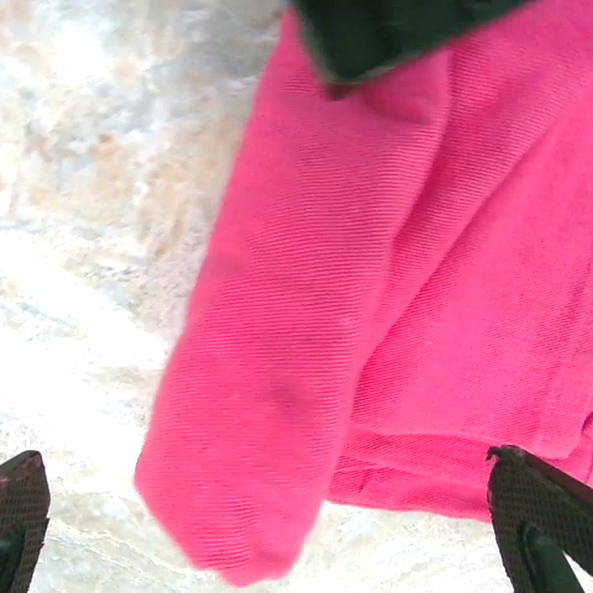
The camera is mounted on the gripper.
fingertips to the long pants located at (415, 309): 0.14 metres.
